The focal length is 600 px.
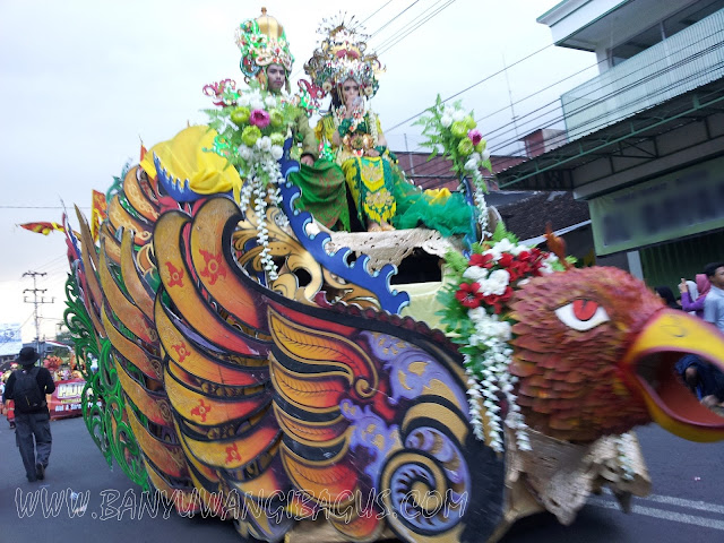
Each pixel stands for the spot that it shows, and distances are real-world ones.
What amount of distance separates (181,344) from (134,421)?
1170 mm

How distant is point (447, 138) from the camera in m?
4.28

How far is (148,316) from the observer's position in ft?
13.9

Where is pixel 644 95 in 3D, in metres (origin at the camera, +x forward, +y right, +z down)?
(10.51, 4.97, -3.10)

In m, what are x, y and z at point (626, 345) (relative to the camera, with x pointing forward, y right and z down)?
(2.34, 1.03, 0.29)

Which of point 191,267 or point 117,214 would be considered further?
point 117,214

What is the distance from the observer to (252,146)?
3.53 meters

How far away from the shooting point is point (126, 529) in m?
4.27

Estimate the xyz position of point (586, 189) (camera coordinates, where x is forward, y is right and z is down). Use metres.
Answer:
(11.89, 4.47, -1.63)

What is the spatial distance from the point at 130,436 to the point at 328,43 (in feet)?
12.4

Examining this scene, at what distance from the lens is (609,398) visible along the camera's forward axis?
238cm

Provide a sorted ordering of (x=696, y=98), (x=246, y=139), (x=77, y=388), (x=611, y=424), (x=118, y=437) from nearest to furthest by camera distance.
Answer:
(x=611, y=424)
(x=246, y=139)
(x=118, y=437)
(x=696, y=98)
(x=77, y=388)

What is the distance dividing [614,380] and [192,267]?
2437 mm

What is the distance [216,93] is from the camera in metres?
4.86

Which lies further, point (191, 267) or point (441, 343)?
point (191, 267)

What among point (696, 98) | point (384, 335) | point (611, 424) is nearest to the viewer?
point (611, 424)

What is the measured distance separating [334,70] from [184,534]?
393 centimetres

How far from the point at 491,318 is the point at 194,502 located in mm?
2525

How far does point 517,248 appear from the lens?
293cm

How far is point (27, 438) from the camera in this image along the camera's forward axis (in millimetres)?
6727

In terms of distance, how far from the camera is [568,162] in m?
11.5

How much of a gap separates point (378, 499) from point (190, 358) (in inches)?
58.8
